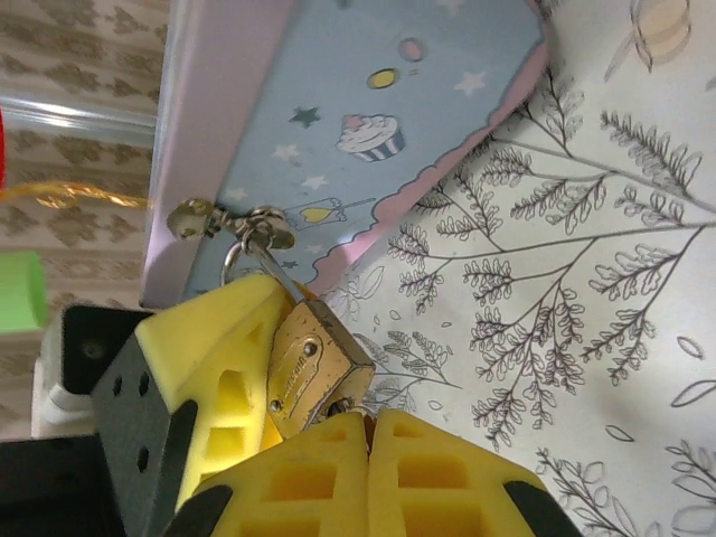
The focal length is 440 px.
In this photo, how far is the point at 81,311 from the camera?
0.17 meters

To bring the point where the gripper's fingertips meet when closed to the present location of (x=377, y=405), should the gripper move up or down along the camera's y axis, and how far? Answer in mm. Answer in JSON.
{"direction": "down", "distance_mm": 19}

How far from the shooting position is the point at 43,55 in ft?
1.98

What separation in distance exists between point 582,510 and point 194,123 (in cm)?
12.5

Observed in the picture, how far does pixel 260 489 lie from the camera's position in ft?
0.21

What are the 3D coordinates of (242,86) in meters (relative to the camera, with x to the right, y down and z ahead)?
(-0.025, -0.039, 0.093)

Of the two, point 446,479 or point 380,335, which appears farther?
point 380,335

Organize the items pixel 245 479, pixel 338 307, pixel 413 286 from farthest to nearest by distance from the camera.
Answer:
pixel 338 307, pixel 413 286, pixel 245 479

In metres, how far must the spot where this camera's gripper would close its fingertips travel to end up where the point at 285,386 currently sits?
0.02

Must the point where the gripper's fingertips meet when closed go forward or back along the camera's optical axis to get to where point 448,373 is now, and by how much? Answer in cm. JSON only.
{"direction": "forward", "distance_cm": 4.6}

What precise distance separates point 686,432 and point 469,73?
8.6cm

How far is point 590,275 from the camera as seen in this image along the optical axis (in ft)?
0.32

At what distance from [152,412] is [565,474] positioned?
9.8cm

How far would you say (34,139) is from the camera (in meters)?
0.69

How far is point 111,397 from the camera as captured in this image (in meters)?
0.12

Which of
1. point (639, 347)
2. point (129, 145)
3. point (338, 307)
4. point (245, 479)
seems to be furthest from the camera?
point (129, 145)

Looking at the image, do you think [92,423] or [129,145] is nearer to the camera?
[92,423]

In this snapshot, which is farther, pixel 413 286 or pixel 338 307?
pixel 338 307

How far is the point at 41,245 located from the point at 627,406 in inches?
31.18

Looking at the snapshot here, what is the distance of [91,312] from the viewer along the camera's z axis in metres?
0.17

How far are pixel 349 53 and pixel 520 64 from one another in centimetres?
4.1

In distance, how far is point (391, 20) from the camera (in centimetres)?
8.5

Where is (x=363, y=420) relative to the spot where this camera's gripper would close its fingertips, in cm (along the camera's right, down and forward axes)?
(-0.1, -0.6, -0.9)

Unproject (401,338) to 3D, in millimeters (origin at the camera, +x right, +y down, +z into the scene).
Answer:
(15, 26, 162)

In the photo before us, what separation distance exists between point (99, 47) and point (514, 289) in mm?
708

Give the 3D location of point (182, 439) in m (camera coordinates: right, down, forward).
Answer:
(-0.040, 0.038, 0.097)

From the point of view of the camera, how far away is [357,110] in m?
0.10
